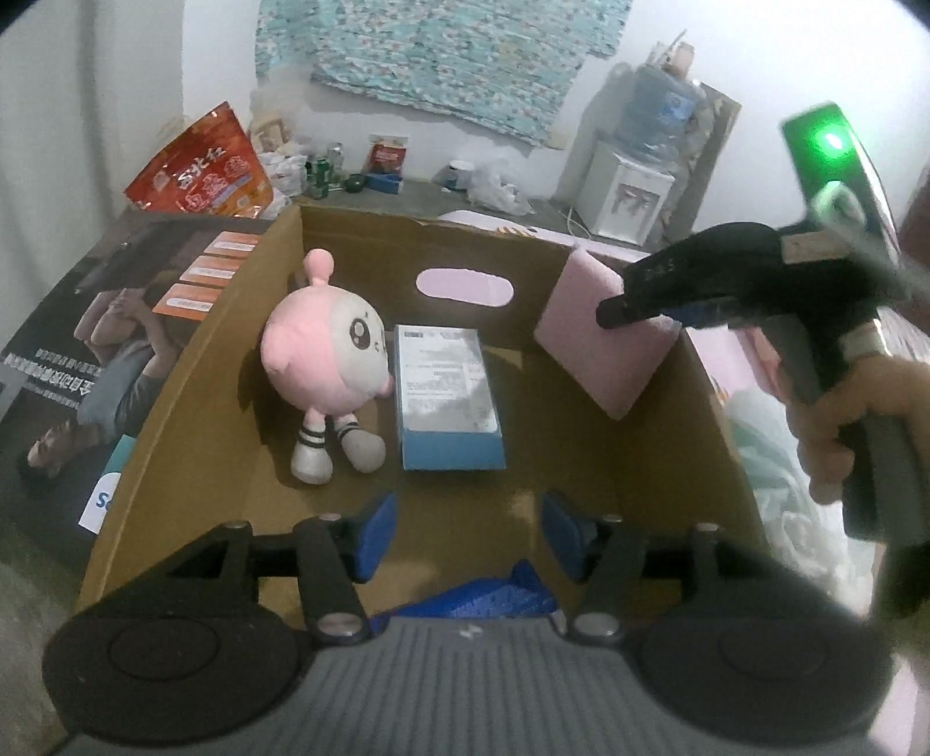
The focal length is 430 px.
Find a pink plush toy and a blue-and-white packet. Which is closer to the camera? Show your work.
Pink plush toy: pixel (326, 361), depth ≈ 24.6 cm
Blue-and-white packet: pixel (445, 396), depth ≈ 31.4 cm
Compare the depths: 24.6 < 31.4
Closer to the camera: pink plush toy
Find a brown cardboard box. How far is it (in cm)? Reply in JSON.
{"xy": [256, 326], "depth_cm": 24.6}
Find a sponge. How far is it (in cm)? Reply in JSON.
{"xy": [593, 355], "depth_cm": 28.0}
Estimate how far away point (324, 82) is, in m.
1.292
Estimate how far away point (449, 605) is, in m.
0.201
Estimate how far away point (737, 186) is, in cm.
150.9
